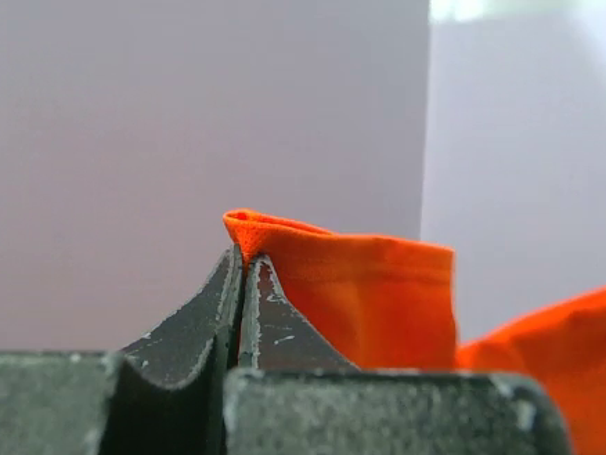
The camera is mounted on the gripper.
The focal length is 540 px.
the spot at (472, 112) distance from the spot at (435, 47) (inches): 6
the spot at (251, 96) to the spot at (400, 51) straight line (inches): 13
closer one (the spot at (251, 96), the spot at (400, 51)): spot at (251, 96)
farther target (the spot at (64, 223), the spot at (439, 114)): spot at (439, 114)
